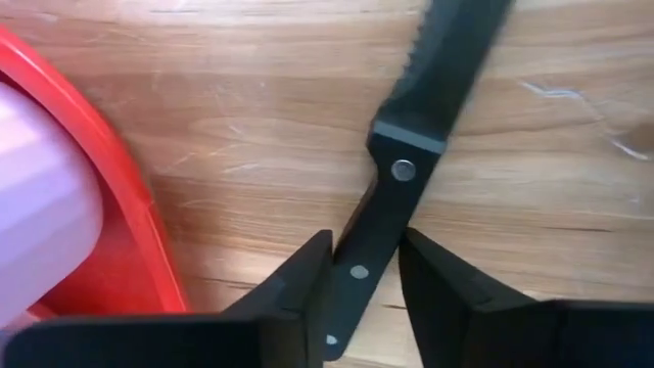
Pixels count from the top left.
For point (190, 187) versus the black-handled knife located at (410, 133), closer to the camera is the black-handled knife located at (410, 133).
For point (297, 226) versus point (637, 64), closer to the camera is point (637, 64).
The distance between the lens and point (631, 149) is 8.1 cm.
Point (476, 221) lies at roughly 9.9 cm from the camera.
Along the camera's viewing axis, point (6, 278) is 9.2 cm out.
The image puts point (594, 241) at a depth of 9.5 cm.
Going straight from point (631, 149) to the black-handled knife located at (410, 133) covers 5.4 cm.
